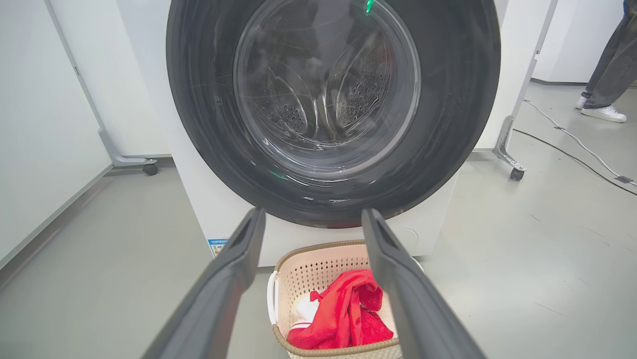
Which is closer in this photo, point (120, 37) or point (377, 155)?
point (377, 155)

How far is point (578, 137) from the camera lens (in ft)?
4.543

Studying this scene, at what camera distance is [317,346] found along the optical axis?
0.405m

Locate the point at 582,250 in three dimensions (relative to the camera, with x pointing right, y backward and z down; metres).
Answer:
(0.779, -0.683, 0.216)

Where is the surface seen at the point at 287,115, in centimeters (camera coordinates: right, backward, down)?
(-5.8, -47.7, -11.7)

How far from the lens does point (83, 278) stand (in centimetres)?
61.8

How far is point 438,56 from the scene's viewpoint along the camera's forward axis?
33.9cm

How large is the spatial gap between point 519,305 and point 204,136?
30.24 inches

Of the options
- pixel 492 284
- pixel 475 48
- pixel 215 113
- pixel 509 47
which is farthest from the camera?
pixel 509 47

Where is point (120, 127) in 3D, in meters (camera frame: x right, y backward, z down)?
(-0.779, -0.943, -0.193)

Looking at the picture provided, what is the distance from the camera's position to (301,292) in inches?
21.77

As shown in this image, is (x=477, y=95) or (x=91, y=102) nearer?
(x=477, y=95)

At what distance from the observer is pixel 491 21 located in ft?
0.904

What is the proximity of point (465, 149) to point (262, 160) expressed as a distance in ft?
1.105

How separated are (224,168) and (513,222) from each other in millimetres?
906

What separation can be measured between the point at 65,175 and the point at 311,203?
33.84 inches

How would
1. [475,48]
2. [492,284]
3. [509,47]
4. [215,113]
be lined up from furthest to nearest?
[509,47]
[492,284]
[215,113]
[475,48]

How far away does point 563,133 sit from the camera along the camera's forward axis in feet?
4.738

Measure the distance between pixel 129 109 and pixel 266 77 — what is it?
783 mm

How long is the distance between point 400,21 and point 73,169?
1065mm

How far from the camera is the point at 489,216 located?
826mm

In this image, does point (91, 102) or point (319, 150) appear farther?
point (91, 102)

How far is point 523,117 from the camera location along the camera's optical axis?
1.675 m
